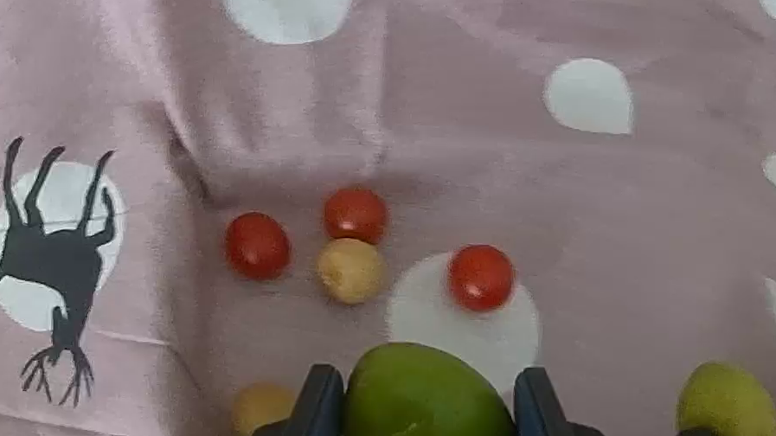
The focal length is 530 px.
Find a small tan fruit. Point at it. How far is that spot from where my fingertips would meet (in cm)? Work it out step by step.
Where the fingertips would meet: pixel (433, 387), depth ≈ 13.1 cm
Small tan fruit: pixel (352, 271), depth ≈ 20.9 cm
Forward = object depth - fingertip depth = 20.9 - 13.1 = 7.8 cm
Right of the fingertips ≈ -3.2 cm
Down from the fingertips ≈ -2.6 cm
Straight-line distance = √(forward² + right² + down²) = √(7.8² + (-3.2)² + (-2.6)²) = 8.8 cm
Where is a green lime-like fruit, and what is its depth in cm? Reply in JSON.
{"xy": [429, 433], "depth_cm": 11.0}
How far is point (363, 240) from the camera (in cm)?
22.5
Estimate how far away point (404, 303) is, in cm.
23.0
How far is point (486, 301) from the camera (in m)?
0.224
